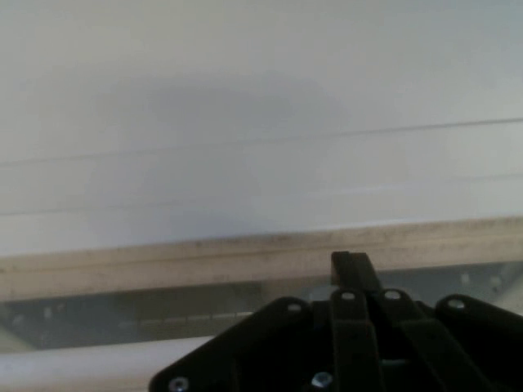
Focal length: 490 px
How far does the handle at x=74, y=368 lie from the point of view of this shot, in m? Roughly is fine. about 0.22m
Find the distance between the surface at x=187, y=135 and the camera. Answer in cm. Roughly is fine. about 26cm
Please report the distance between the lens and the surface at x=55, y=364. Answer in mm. about 217mm
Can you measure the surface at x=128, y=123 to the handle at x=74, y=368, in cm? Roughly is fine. about 12cm
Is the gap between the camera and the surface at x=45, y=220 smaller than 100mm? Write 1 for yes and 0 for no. 0
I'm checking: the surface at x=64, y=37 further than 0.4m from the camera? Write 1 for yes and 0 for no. 0
